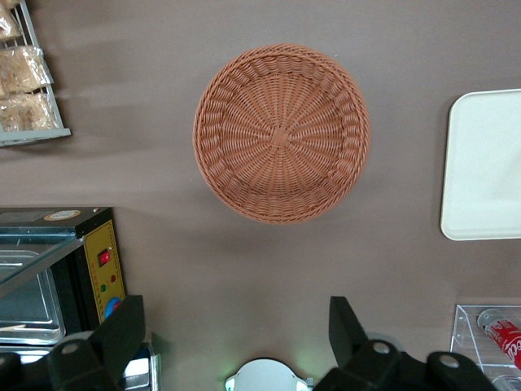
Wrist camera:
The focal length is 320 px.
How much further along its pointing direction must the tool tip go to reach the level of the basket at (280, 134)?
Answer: around 42.0 centimeters
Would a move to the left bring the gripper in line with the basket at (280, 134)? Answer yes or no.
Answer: no
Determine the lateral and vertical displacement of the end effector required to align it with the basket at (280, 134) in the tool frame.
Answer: 4.6 centimeters right, 10.0 centimeters up
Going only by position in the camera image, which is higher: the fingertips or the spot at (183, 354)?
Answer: the fingertips
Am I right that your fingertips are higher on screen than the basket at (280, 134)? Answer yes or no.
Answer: no
